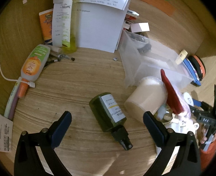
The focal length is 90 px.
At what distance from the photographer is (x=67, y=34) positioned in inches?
6.71

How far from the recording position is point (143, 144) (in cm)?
12.6

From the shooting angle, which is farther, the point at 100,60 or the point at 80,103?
the point at 100,60

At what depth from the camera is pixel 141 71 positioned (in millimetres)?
143

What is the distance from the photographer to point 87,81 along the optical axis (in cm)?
17.9

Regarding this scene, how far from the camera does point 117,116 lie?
0.109m

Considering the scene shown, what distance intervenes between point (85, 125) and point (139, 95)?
0.325 feet

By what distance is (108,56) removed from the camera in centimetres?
24.1

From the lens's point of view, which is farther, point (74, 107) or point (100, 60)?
point (100, 60)

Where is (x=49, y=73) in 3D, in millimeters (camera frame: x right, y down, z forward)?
(-137, -35, 168)

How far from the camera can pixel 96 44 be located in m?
0.236

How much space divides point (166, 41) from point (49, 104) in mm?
510

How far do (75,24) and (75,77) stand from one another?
0.155 metres

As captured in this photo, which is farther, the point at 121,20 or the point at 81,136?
the point at 121,20

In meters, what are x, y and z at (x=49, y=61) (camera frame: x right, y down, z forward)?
(-0.155, -0.070, 0.182)

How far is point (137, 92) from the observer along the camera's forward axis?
131mm

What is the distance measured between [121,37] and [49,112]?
0.856ft
